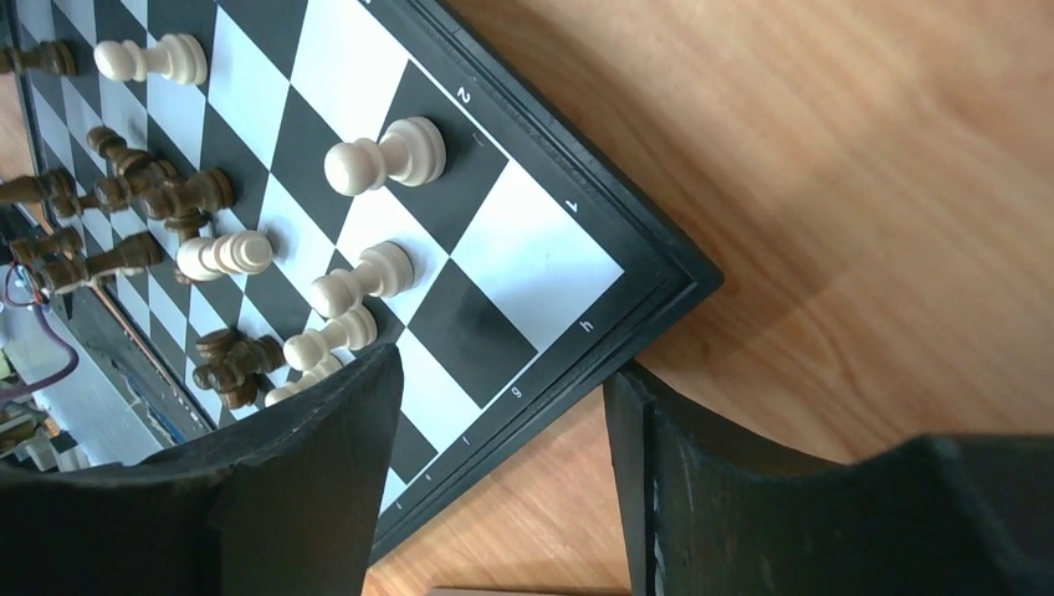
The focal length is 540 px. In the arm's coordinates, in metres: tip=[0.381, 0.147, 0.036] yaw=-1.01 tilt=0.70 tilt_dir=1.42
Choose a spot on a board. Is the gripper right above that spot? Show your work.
Board: pixel (561, 272)
Going straight down, the gripper lands at: (503, 356)
Gap right in the image ≈ 0.017 m
Gap up in the image ≈ 0.029 m
Image right, in the arm's axes = (cos(yaw), sin(yaw)) = (cos(-1.01), sin(-1.01)) = (0.532, -0.847)
Image up, in the arm's axes = (-sin(yaw), cos(yaw)) = (0.847, 0.532)
Move = gap right × image right + gap up × image up = 0.017 × (0.532, -0.847) + 0.029 × (0.847, 0.532) = (0.034, 0.001) m
Target = tip + move = (0.381, 0.147) + (0.034, 0.001) = (0.415, 0.148) m
Distance to move = √(0.034² + 0.001²) = 0.034 m
Lined up (within 0.02 m)? 0.034 ≥ 0.02, so no
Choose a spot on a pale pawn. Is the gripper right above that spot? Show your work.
Pale pawn: pixel (404, 158)
Going straight down, the gripper lands at: (503, 356)
Gap right in the image ≈ -0.018 m
Gap up in the image ≈ 0.055 m
Image right, in the arm's axes = (cos(yaw), sin(yaw)) = (cos(-1.01), sin(-1.01)) = (0.532, -0.847)
Image up, in the arm's axes = (-sin(yaw), cos(yaw)) = (0.847, 0.532)
Move = gap right × image right + gap up × image up = -0.018 × (0.532, -0.847) + 0.055 × (0.847, 0.532) = (0.037, 0.045) m
Target = tip + move = (0.381, 0.147) + (0.037, 0.045) = (0.418, 0.192) m
Distance to move = √(0.037² + 0.045²) = 0.058 m
Lined up (within 0.02 m)? 0.058 ≥ 0.02, so no
